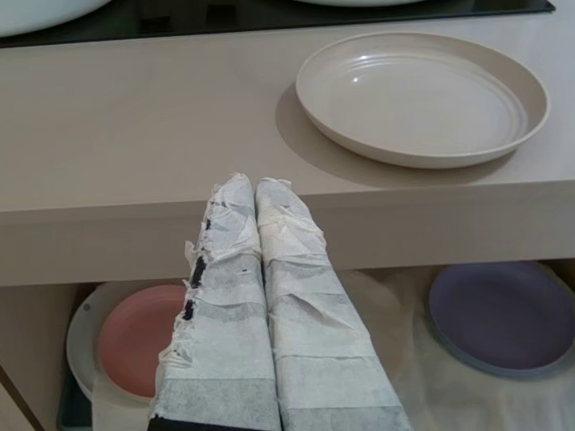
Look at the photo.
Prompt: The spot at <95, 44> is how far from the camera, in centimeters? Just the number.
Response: 56.4

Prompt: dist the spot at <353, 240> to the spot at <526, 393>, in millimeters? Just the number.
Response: 472

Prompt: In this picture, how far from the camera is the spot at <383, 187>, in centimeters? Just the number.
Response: 39.9

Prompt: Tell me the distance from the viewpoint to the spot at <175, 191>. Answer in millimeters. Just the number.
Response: 390

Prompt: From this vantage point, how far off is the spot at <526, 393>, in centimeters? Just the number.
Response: 75.2

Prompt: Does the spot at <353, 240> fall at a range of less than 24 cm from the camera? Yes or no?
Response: No

